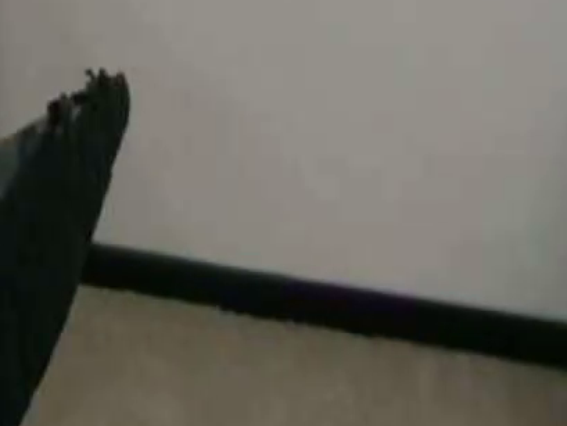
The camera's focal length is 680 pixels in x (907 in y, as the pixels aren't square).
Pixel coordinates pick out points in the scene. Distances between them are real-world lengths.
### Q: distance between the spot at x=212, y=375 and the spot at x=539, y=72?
18.6 in

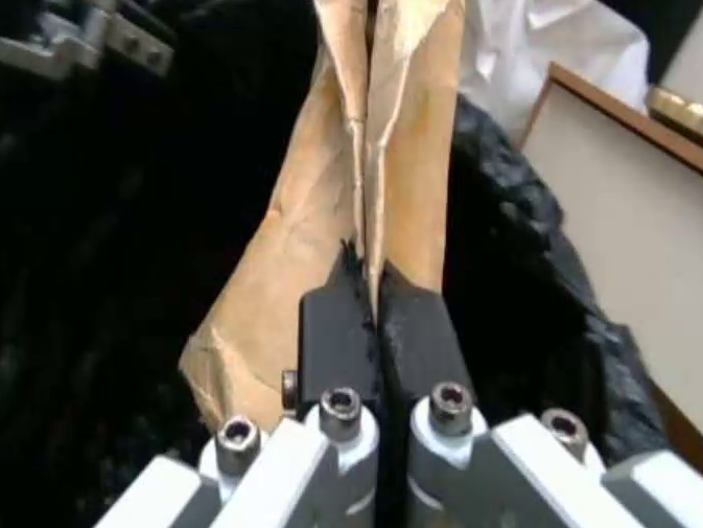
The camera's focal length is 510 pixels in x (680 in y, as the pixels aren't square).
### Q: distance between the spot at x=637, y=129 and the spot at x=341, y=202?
21.4 in

